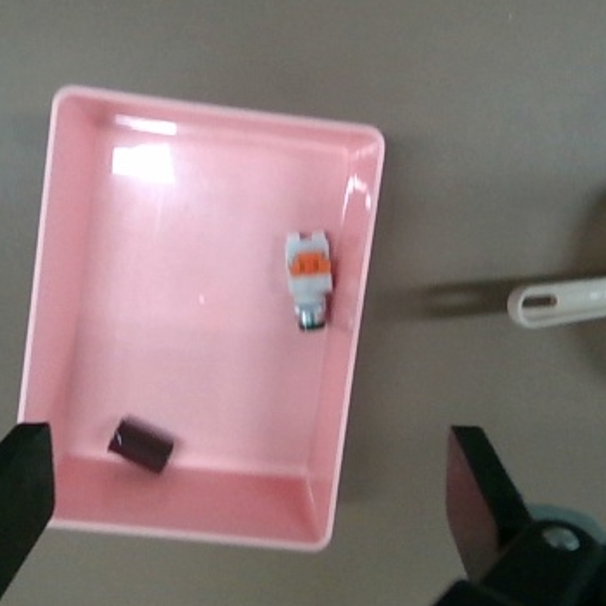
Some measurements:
Taken left-right from the claw, the dustpan handle is located 0.221 m right.
The approach depth from the fingertips to the dustpan handle is about 0.373 m.
